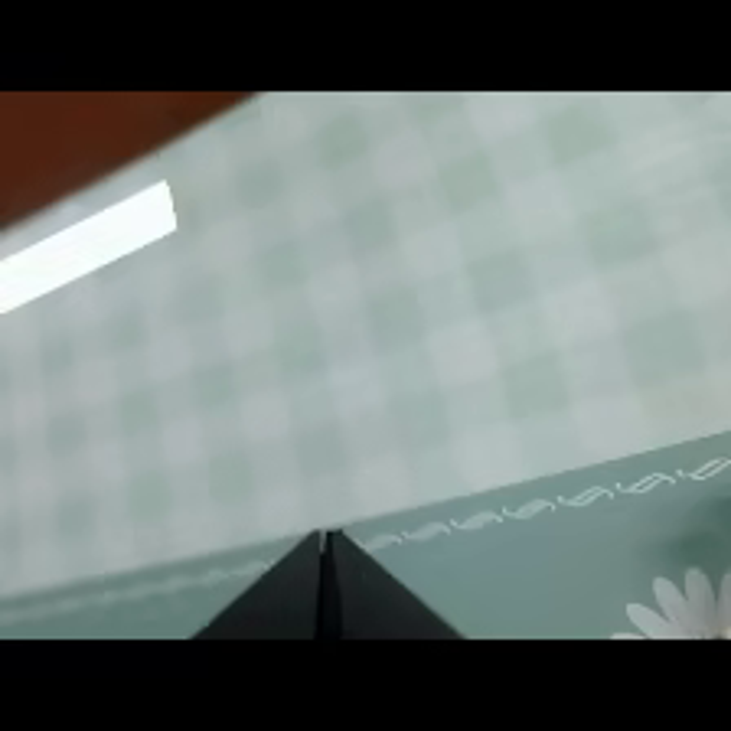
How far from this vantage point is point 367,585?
15.6 centimetres

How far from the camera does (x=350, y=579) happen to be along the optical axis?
160 mm

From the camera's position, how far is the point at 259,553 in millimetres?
566

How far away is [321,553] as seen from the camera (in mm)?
178

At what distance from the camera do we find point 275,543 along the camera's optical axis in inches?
22.10

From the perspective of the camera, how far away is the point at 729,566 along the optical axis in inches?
17.04

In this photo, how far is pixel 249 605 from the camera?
0.475 feet

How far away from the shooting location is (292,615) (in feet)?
0.464

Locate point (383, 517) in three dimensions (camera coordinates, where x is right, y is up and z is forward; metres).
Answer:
(0.047, -0.078, 0.526)

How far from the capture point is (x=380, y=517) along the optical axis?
1.732 feet

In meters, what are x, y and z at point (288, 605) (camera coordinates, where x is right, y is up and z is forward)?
(-0.006, -0.039, 0.145)

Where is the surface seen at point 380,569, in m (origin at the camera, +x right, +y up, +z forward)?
(0.014, -0.036, 0.166)
